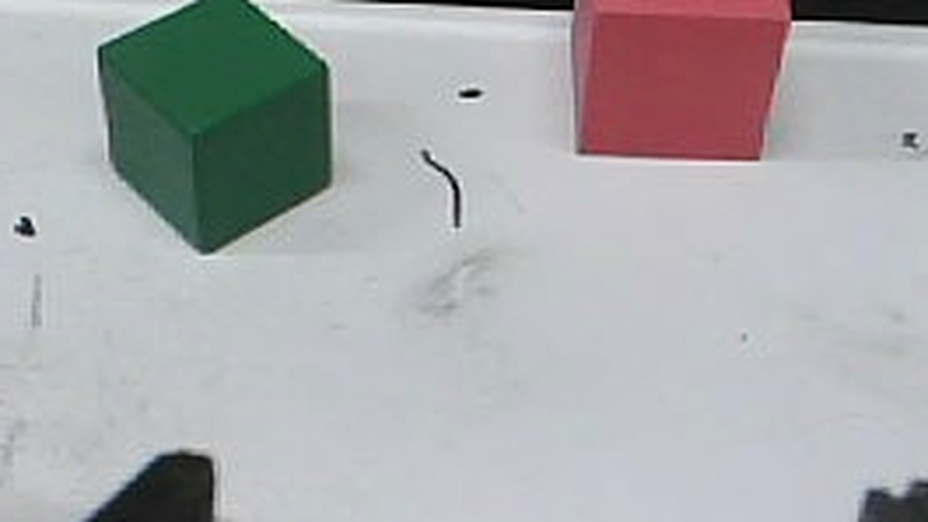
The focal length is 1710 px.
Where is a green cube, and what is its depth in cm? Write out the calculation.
Position in the image: (218, 106)
Edges: (170, 16), (270, 216)
Apparent span = √((270 - 170)² + (216 - 16)²) = 224 px
Real span ≈ 6.5 cm
Depth = focal length · real span / apparent span = 1710 · 6.5 / 224 = 49.6 cm
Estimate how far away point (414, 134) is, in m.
0.546
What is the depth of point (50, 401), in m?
0.461
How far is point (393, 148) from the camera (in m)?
0.540
